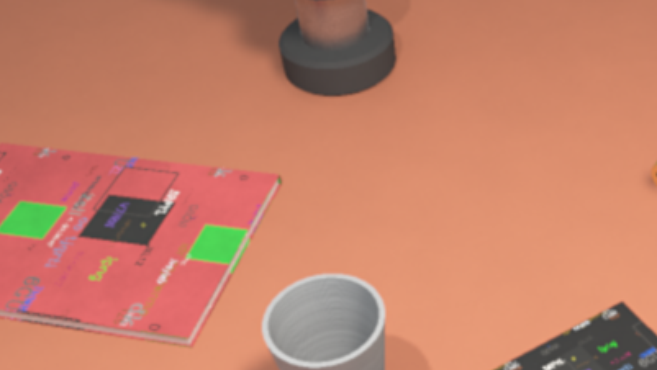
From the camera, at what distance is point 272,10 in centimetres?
93.4

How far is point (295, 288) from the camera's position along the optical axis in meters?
0.507

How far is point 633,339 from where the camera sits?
1.613 ft

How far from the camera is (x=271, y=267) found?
2.160ft

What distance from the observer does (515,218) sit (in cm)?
66.0

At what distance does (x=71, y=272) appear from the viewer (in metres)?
0.670

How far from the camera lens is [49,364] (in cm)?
62.0

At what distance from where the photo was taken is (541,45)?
82.8 cm
